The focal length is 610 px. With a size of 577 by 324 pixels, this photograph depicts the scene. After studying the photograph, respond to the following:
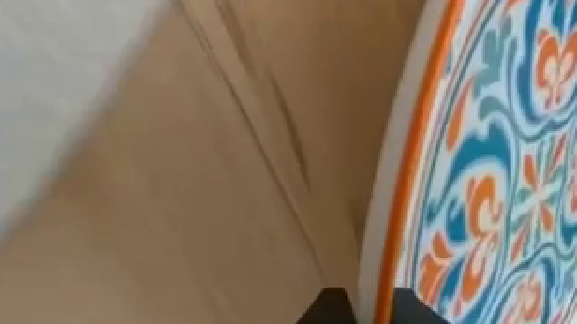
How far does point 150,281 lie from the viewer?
0.13 metres

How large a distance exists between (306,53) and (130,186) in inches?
1.96

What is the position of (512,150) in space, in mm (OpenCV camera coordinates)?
(58, -3, 155)

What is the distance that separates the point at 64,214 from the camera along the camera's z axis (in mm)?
118

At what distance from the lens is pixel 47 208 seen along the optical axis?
116mm

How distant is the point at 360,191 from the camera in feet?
0.52

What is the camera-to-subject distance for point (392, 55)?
0.15 metres

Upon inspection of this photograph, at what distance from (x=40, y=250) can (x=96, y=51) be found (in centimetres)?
4.0

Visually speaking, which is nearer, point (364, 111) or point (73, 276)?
point (73, 276)

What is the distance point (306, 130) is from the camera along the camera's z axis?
5.71 inches

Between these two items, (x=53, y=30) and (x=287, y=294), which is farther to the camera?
(x=287, y=294)

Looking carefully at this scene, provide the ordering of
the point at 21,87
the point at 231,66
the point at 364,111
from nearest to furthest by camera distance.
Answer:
1. the point at 21,87
2. the point at 231,66
3. the point at 364,111

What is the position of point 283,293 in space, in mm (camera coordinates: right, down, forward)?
(-1, 34, 153)

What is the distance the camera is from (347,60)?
14.7cm

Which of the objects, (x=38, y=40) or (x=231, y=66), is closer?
(x=38, y=40)

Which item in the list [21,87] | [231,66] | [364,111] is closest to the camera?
[21,87]

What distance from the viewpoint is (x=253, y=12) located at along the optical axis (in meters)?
0.13

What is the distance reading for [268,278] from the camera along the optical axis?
149 mm

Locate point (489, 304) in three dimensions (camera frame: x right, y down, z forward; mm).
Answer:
(56, 40, 163)

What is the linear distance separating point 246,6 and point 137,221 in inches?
2.00

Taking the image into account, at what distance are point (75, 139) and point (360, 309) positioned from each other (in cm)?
6.3

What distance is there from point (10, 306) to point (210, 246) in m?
0.04
